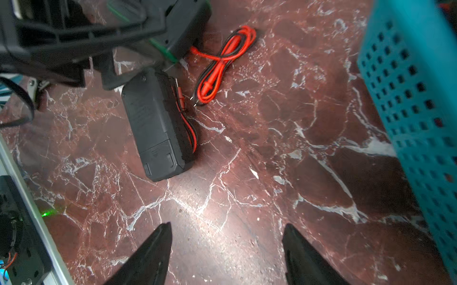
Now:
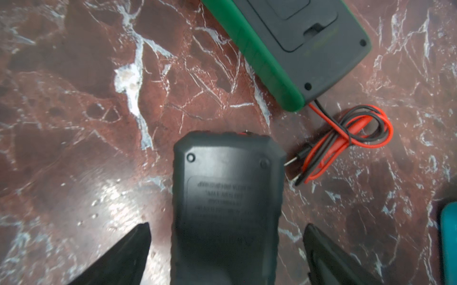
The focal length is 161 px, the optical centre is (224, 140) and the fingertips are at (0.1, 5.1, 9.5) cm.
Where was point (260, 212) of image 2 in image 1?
[150, 101]
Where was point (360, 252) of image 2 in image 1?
[277, 124]
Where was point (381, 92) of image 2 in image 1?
[266, 2]
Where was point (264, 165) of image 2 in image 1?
[144, 81]
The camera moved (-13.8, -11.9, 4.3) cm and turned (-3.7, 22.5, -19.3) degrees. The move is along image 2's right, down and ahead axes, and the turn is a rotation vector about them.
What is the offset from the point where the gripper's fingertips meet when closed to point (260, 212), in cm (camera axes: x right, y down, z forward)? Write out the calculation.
In image 1: (150, 101)
Lens distortion: small
With the camera's turn undone = (150, 101) rotated by (3.7, -22.5, 19.3) degrees = (77, 33)
Parallax in x = 77 - 260 = -183 px
Pixels from centre = 77 - 224 = -147 px
Depth = (focal length × move right - pixels from centre × move ahead) / parallax = (161 × (-13.8) - (-147) × 4.3) / (-183) = (-2221.8 - (-632.1)) / (-183) = -1589.7 / (-183) = 8.7 cm
Right of the camera ≈ 2.0 cm
Down from the camera ≈ 3.6 cm
From the fingertips = (right, down, depth) - fingertips = (2.0, 3.6, 8.7) - (0.1, 5.1, 9.5) = (1.9, -1.5, -0.8) cm
Would the fingertips close on that exact spot? maybe
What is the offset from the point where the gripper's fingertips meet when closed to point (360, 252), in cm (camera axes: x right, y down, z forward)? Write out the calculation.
In image 1: (277, 124)
Lens distortion: small
With the camera's turn undone = (277, 124) rotated by (3.7, -22.5, 19.3) degrees = (217, 122)
Parallax in x = 217 - 360 = -143 px
Pixels from centre = 217 - 224 = -7 px
Depth = (focal length × move right - pixels from centre × move ahead) / parallax = (161 × (-13.8) - (-7) × 4.3) / (-143) = (-2221.8 - (-30.1)) / (-143) = -2191.7 / (-143) = 15.3 cm
Right of the camera ≈ 13.0 cm
Down from the camera ≈ 10.0 cm
From the fingertips = (right, down, depth) - fingertips = (13.0, 10.0, 15.3) - (0.1, 5.1, 9.5) = (12.9, 4.9, 5.8) cm
Would the fingertips close on that exact spot? no
